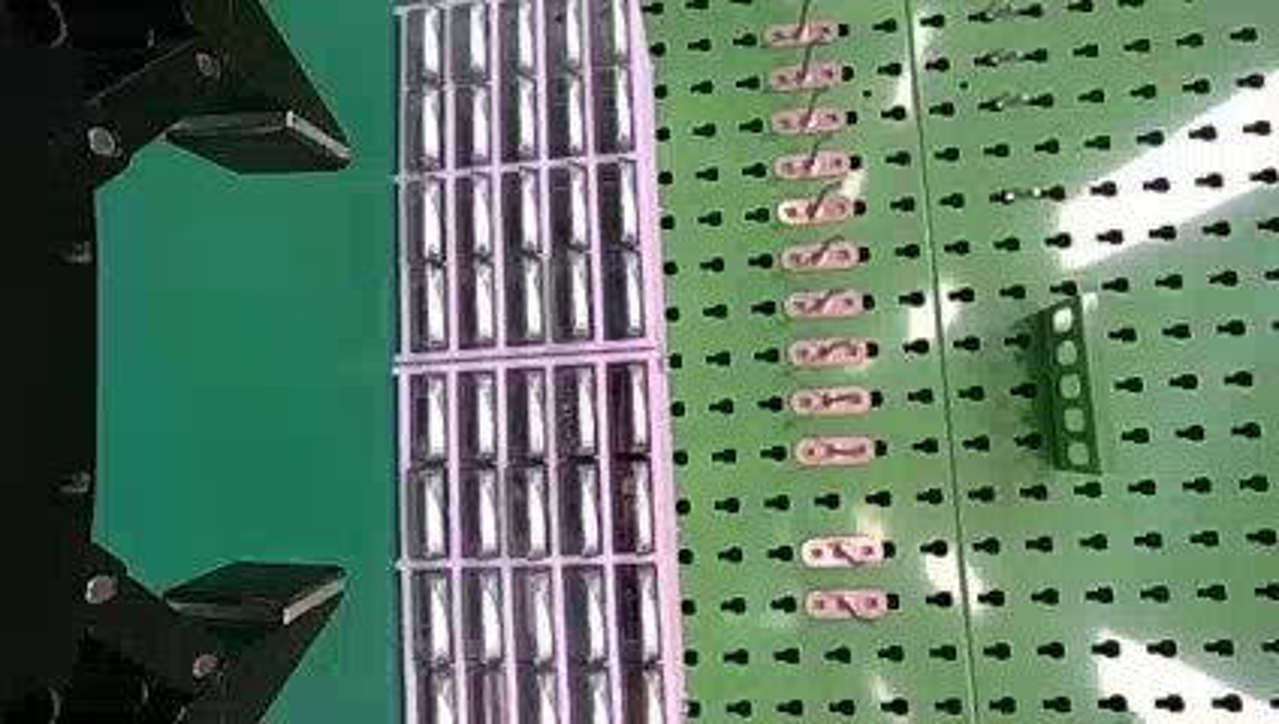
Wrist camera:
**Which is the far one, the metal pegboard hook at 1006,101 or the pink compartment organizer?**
It would be the metal pegboard hook.

